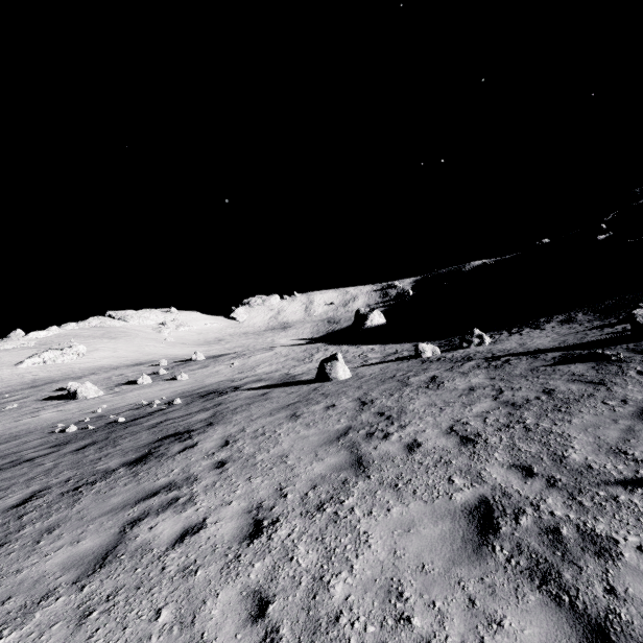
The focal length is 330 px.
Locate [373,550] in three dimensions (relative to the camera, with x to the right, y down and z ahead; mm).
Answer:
(628, 2782, 4041)

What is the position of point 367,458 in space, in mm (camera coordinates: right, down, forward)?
(899, 2660, 6427)

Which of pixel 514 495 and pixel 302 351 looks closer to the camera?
pixel 514 495

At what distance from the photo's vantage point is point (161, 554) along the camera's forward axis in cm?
460

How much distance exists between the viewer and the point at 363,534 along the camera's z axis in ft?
14.2

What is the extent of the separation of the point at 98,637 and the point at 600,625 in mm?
4704

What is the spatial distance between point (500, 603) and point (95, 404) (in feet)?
83.2

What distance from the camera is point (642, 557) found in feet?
10.7

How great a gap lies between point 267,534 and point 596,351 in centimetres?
1058

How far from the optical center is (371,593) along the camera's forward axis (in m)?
3.47

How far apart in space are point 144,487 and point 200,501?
1.72 metres

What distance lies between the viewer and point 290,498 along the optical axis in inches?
217

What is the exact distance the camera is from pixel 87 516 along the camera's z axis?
6001 millimetres

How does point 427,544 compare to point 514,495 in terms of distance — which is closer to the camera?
point 427,544

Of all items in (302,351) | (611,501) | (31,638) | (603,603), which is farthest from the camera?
(302,351)

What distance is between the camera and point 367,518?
464 centimetres

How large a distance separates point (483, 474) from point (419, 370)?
9094mm

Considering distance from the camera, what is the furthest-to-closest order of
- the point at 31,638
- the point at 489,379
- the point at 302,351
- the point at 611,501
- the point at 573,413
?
the point at 302,351
the point at 489,379
the point at 573,413
the point at 611,501
the point at 31,638

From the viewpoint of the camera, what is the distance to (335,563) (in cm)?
396

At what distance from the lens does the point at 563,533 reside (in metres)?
3.76

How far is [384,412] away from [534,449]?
12.6 ft

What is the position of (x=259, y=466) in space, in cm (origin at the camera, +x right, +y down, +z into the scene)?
(-129, 303, 697)
